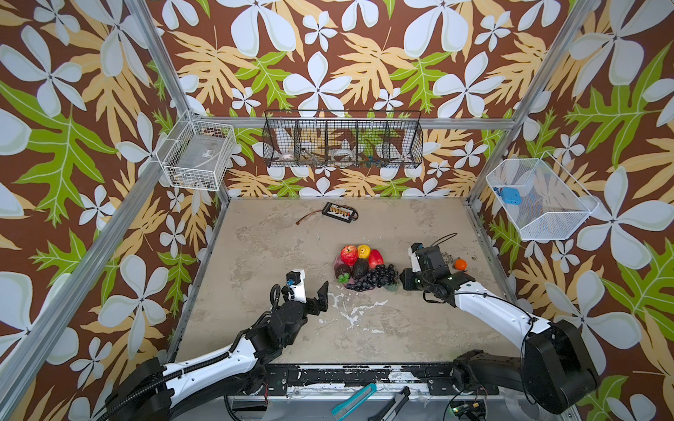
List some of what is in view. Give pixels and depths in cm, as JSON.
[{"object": "red apple", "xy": [349, 255], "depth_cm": 94.3}, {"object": "black grape bunch", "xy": [365, 283], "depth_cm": 90.5}, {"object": "pink polka dot plate", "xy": [343, 284], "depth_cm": 92.6}, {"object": "black wire basket", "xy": [328, 139], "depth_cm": 98.5}, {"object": "white mesh basket", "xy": [553, 204], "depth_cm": 79.4}, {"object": "blue object in basket", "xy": [511, 195], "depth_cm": 87.3}]
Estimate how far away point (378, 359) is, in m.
0.798
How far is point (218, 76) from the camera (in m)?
0.836
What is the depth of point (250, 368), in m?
0.584
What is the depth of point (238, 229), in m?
1.107
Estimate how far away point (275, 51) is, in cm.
77.5
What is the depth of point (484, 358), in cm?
62.2
